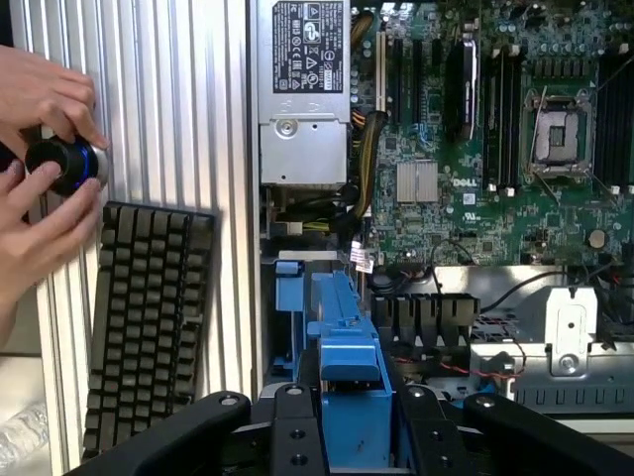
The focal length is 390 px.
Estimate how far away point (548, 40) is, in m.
0.417
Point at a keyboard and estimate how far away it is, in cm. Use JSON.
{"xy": [155, 253], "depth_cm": 43.1}
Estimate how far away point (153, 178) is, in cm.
45.6
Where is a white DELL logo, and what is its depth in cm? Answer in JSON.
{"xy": [459, 182], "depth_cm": 43.2}
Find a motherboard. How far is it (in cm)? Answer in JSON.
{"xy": [505, 158], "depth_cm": 41.6}
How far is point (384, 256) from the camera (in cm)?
43.9
